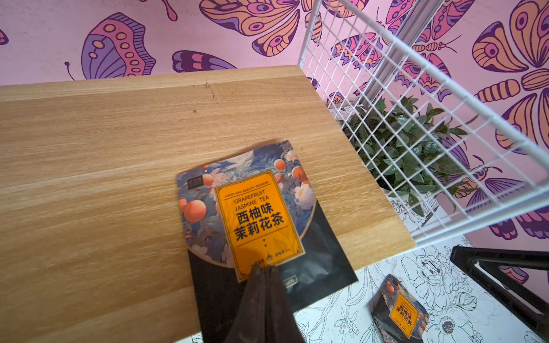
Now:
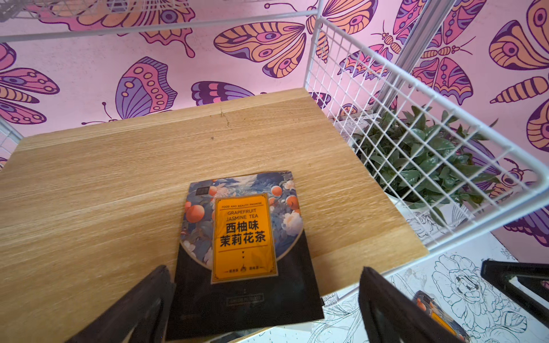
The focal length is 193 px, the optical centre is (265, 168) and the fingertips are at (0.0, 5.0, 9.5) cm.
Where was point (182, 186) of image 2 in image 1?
[158, 163]
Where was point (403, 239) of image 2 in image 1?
[393, 231]
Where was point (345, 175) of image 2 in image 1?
[338, 162]
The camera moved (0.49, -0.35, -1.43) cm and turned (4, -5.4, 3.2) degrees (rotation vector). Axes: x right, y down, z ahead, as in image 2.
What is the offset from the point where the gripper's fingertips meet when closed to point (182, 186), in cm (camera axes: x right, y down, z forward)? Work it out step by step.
Same point in image 1: (158, 163)
Lens distortion: small
Without the rotation = (158, 163) rotated by (-4, 5.4, -3.2) degrees = (181, 182)
Disparity in y = 182 - 186 = -4 px, too small to triangulate
Depth ~ 15.4 cm
Right of the camera = (x - centre x) * depth / focal length = (182 - 265) * 15.4 / 193 = -6.6 cm
Down from the camera = (y - centre y) * depth / focal length = (186 - 168) * 15.4 / 193 = 1.4 cm
From the fingertips = (right, down, depth) - fingertips = (-6.6, 1.4, 15.4) - (0.0, 5.0, 9.5) = (-6.6, -3.6, 5.9) cm
Would the fingertips close on that exact spot? no
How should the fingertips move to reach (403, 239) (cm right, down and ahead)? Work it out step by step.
Same point in image 1: (393, 231)
Lens distortion: small
Without the rotation = (393, 231) rotated by (-4, 5.4, -3.2) degrees = (429, 243)
Disparity in x = 429 - 403 = 26 px
Pixels from centre = 429 - 265 = 164 px
Depth = (focal length * move right - pixels from centre * move ahead) / disparity = (193 * 0.49 - 164 * (-1.43)) / 26 = (94.57 - (-234.52)) / 26 = 329.09 / 26 = 12.7 cm
Right of the camera ~ 9.2 cm
Down from the camera ~ 4.4 cm
From the fingertips = (right, down, depth) - fingertips = (9.2, 4.4, 12.7) - (0.0, 5.0, 9.5) = (9.2, -0.6, 3.2) cm
Would the fingertips close on that exact spot? no
